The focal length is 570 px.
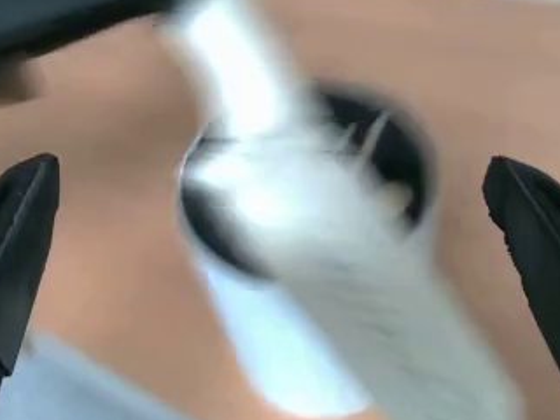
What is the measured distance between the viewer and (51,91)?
2.398 ft

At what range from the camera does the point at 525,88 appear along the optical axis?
584 millimetres

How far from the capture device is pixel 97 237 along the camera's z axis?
56.9 centimetres

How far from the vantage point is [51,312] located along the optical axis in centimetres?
52.8

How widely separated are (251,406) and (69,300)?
0.208 m

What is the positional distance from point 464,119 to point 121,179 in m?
0.360

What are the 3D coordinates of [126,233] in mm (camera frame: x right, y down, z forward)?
(-155, 23, 565)

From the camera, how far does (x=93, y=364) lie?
1.606 feet

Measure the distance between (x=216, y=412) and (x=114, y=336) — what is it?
119 mm

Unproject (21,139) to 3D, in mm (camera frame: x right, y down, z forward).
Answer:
(-323, -89, 684)

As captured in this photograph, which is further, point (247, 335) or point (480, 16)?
point (480, 16)

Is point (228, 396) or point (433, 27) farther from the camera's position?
point (433, 27)

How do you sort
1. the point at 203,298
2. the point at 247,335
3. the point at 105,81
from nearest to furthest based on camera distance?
the point at 247,335 < the point at 203,298 < the point at 105,81

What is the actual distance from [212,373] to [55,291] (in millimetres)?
187

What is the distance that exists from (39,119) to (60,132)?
48mm

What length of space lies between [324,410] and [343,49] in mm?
421

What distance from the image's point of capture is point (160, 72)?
2.322ft

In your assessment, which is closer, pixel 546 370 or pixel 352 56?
pixel 546 370

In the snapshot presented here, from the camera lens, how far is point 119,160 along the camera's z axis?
0.630 m

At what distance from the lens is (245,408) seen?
1.461 ft

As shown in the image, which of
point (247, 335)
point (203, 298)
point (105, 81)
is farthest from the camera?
point (105, 81)

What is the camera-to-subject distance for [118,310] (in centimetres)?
51.5

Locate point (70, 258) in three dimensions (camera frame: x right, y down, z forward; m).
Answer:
(-0.211, 0.048, 0.560)
